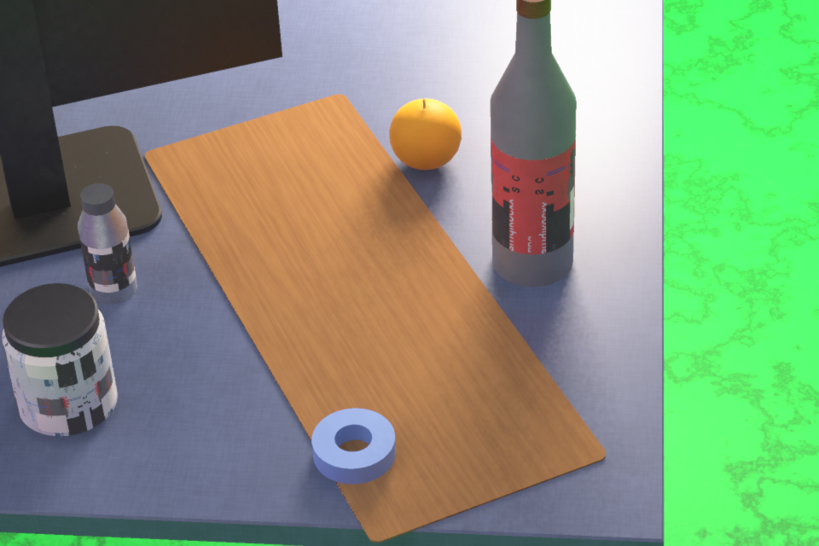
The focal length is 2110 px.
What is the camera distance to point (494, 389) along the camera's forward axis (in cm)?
185.0

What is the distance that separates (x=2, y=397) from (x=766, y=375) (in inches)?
48.21

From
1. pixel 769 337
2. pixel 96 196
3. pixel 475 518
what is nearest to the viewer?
pixel 475 518

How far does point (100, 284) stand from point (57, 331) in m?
0.18

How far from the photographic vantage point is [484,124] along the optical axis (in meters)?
2.13

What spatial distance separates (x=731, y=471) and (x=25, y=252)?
1039 millimetres

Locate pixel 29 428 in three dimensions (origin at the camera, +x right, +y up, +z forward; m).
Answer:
(-0.331, -0.136, 1.837)

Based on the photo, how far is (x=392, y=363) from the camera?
1.88 metres

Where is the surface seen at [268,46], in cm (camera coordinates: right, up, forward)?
(-13.6, 21.8, 203.1)

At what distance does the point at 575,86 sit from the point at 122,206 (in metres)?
0.49

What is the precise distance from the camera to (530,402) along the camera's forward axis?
183.7 centimetres

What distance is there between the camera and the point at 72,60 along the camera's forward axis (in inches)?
77.64

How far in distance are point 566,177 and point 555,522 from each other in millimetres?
325

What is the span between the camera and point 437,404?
1838 mm

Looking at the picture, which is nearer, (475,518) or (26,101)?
(475,518)

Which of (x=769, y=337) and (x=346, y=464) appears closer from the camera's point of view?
(x=346, y=464)

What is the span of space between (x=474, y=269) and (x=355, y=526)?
0.33 meters

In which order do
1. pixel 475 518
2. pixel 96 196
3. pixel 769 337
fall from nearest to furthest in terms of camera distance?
pixel 475 518 < pixel 96 196 < pixel 769 337

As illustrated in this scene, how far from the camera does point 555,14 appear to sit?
2275 millimetres

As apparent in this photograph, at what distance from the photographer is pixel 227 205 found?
205.1cm

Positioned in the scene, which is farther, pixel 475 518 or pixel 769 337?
pixel 769 337

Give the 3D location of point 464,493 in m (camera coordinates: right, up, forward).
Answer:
(0.046, -0.184, 1.760)

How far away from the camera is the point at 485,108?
215.5cm
